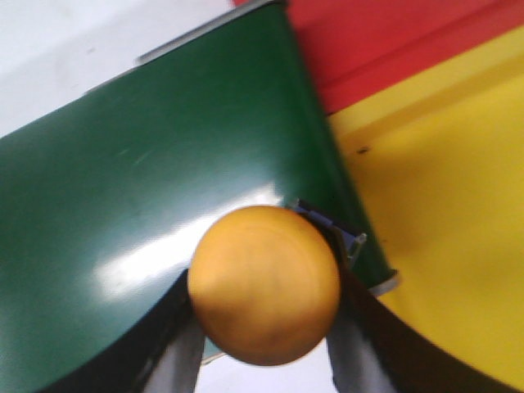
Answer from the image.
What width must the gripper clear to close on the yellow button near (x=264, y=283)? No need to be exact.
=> roughly 4 cm
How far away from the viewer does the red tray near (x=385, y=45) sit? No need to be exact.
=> That's 26 cm.
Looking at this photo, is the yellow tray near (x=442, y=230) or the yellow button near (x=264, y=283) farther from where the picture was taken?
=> That's the yellow tray.
